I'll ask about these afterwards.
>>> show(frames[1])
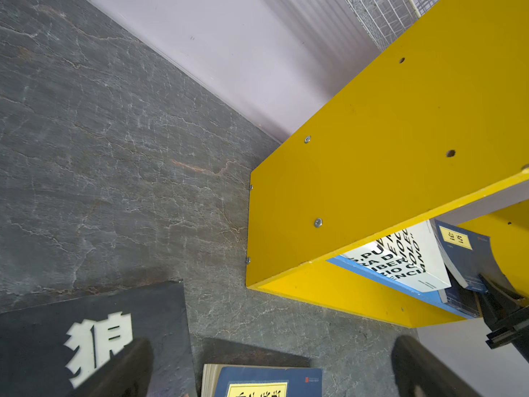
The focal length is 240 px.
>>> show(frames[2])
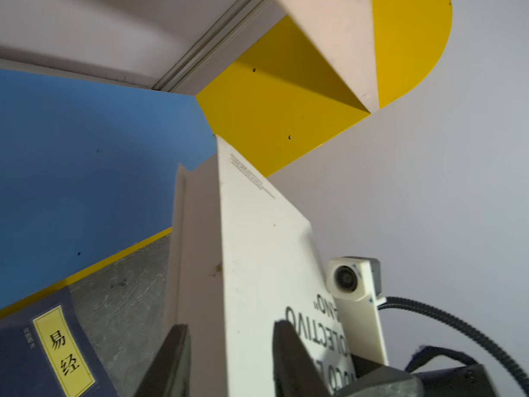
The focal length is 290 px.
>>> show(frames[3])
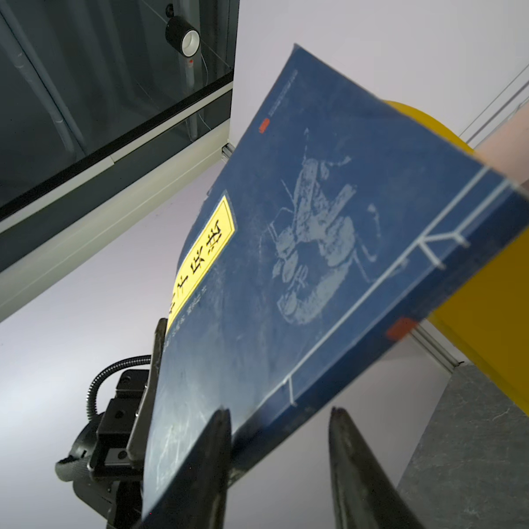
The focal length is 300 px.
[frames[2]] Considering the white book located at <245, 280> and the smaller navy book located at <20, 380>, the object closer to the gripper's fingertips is the white book.
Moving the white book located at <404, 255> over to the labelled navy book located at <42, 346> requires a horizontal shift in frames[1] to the left.
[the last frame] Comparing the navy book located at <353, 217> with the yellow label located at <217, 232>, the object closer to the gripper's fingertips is the navy book.
